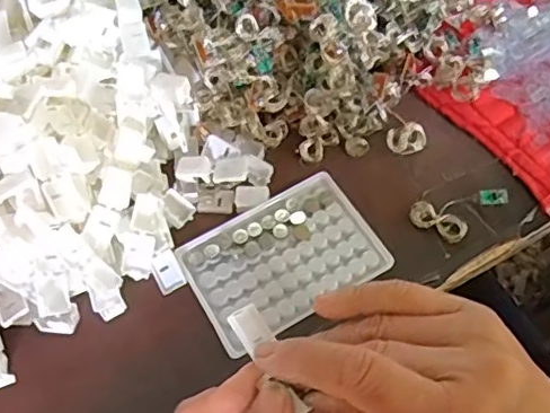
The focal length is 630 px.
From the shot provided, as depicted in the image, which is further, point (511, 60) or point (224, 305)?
point (511, 60)

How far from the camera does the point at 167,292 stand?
44.7 cm

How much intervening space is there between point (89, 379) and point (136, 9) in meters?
0.27

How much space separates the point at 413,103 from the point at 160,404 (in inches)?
11.92

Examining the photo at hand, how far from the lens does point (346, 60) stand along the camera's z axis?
1.495ft

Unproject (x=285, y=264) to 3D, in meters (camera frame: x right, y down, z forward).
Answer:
(0.008, 0.041, 0.448)

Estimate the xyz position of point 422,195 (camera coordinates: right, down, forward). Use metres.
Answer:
(0.111, -0.008, 0.472)

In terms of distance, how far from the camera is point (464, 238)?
45.1cm

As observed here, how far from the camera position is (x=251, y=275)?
0.45 m

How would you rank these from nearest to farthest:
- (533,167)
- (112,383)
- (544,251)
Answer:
1. (112,383)
2. (533,167)
3. (544,251)

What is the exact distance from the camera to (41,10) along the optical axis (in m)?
0.46

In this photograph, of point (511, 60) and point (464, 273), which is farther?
point (511, 60)

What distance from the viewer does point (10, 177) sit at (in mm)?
420

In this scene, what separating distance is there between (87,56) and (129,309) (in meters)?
0.19

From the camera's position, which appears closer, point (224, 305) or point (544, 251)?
point (224, 305)

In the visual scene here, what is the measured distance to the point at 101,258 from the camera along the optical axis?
43.8 centimetres

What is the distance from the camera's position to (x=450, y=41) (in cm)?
52.5

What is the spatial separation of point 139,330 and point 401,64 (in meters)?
0.29

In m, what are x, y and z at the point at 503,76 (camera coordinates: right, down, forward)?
(0.188, -0.107, 0.512)

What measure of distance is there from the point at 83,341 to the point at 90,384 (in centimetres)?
3.2

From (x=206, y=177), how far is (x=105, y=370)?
0.15 meters

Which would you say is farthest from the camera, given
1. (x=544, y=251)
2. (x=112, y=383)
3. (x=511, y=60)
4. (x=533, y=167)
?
(x=544, y=251)

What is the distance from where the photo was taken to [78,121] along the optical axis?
451 mm
